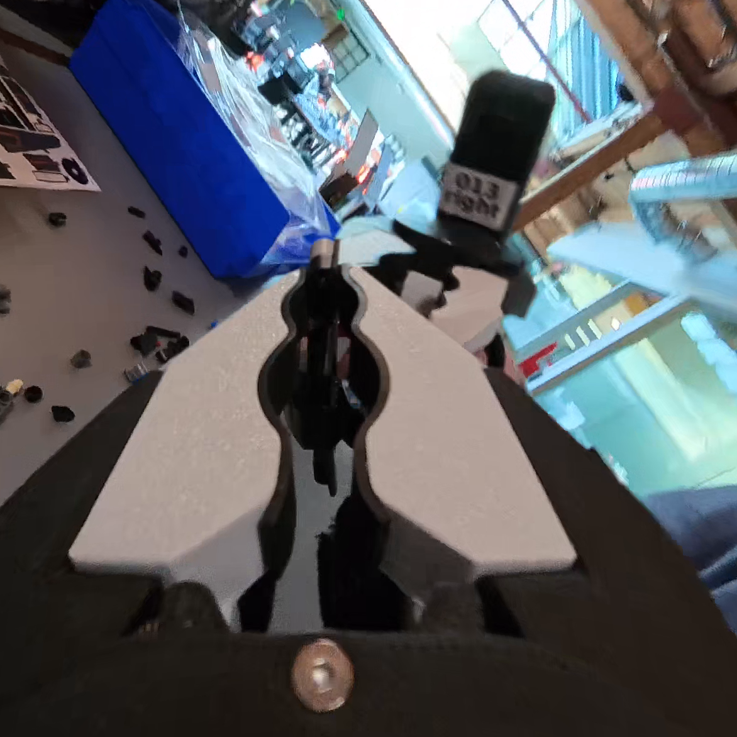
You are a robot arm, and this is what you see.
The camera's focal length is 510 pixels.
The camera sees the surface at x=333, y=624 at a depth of 0.223 m.
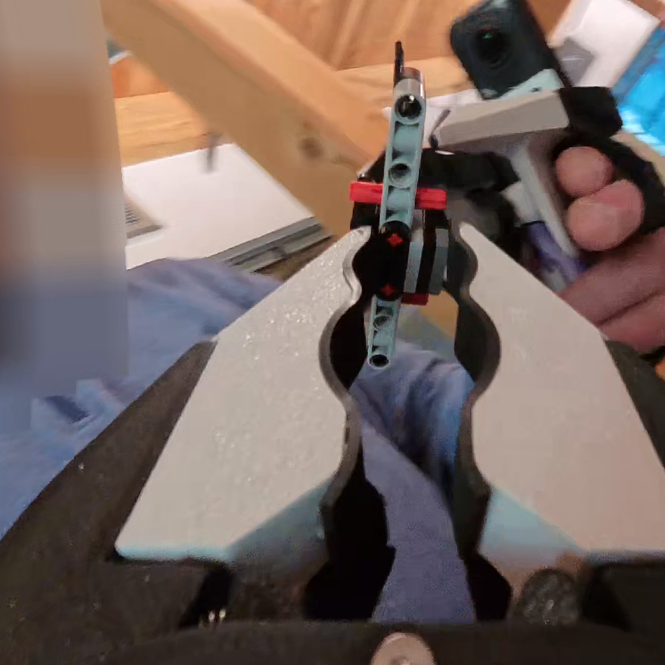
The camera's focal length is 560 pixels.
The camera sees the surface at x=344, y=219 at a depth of 0.969 m.
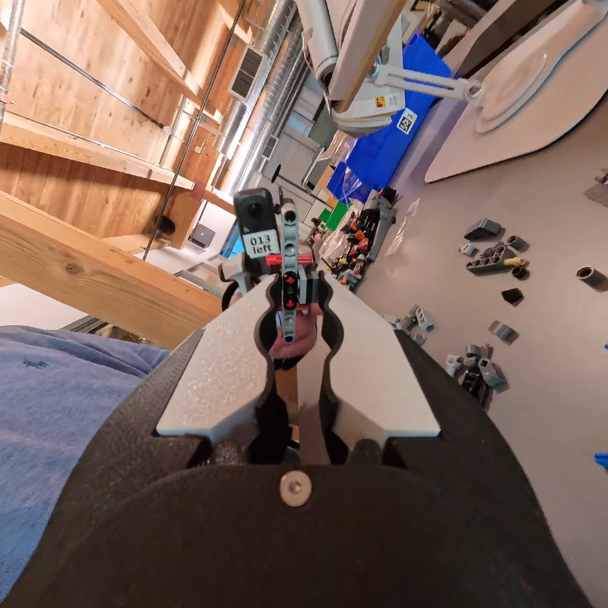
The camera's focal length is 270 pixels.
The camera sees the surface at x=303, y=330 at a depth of 0.288 m.
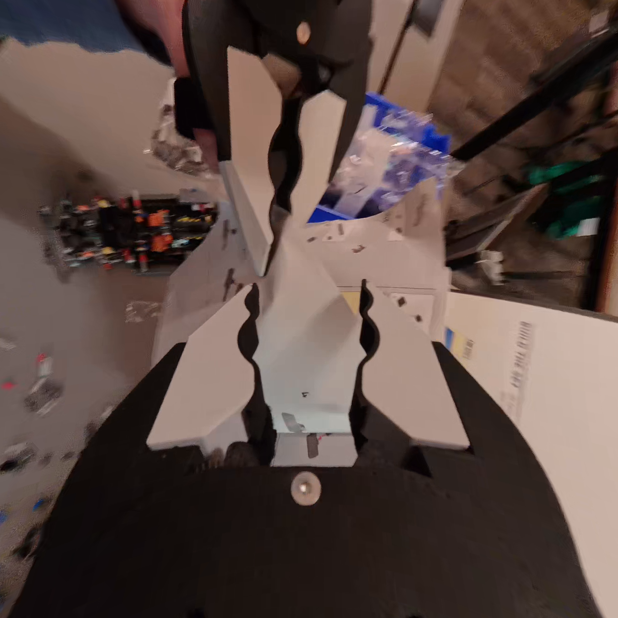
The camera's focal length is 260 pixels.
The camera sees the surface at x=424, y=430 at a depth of 0.064 m.
